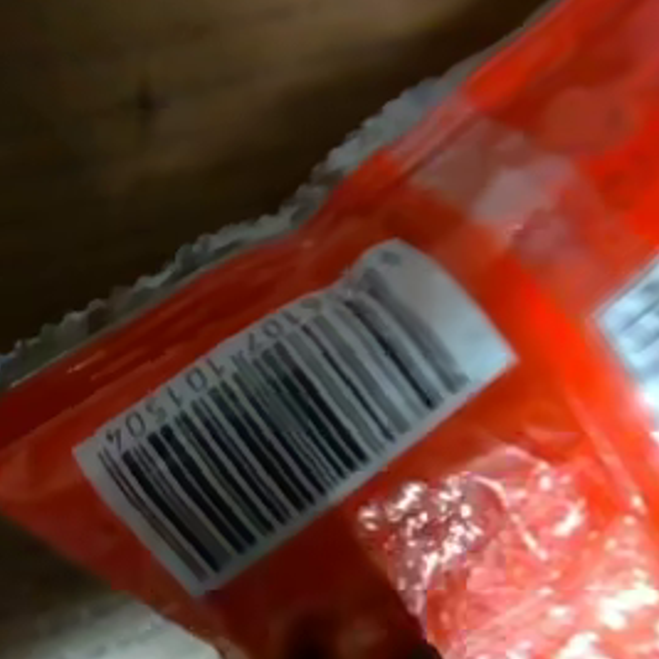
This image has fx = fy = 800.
How broad is the small barcode at (262, 435)? Answer: About 0.020 metres.
I need the length of the small barcode at (262, 435). Answer: I'd say 0.043 metres.
Along the viewing direction, how far away is the small barcode at (262, 435)? Answer: Close to 0.083 metres.
Guess how far the red snack bag is from the lens. Answer: 0.086 metres from the camera.
